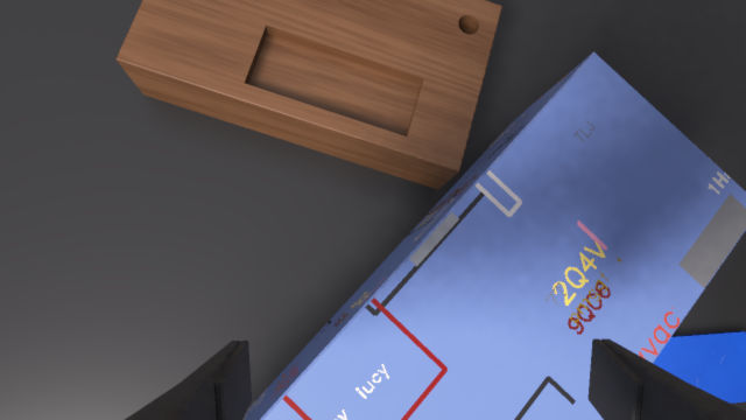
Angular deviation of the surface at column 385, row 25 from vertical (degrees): 90
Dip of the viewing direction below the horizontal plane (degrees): 77
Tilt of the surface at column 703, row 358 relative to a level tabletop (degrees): 0
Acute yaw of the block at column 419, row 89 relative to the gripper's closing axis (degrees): 17
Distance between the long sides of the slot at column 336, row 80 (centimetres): 3
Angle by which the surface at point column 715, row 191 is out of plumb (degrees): 90
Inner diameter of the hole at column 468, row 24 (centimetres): 1
